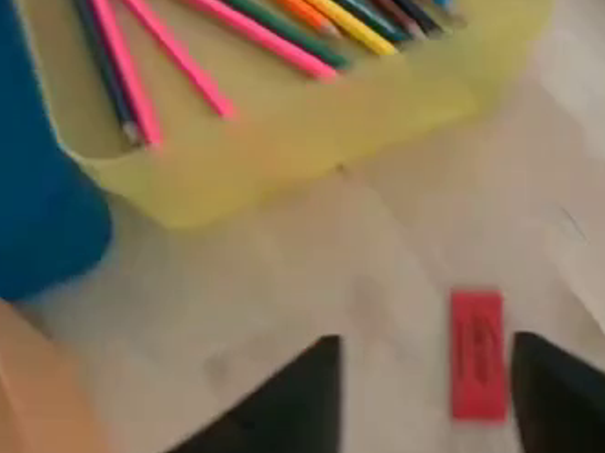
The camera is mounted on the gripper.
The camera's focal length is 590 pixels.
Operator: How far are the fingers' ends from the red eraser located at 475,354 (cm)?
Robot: 12.1cm
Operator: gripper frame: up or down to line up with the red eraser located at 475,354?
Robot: Down
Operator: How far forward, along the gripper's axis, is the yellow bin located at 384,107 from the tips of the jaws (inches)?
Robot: 5.9in
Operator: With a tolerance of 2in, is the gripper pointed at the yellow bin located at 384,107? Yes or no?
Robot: Yes
